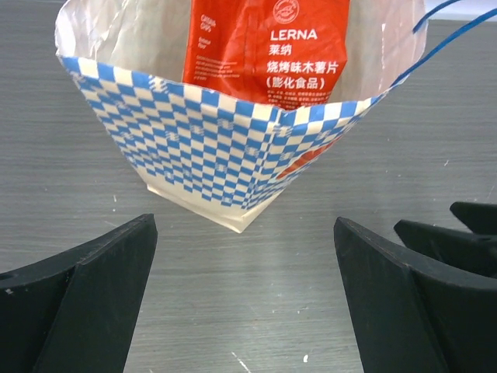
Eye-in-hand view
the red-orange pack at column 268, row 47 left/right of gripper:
Right.
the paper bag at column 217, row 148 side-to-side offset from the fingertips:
Left 2.4 cm.
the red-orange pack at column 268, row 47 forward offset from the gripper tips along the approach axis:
23.0 cm.
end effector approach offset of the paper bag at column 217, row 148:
10.4 cm.
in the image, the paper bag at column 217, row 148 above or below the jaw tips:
Above.
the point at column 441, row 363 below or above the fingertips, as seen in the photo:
Below.
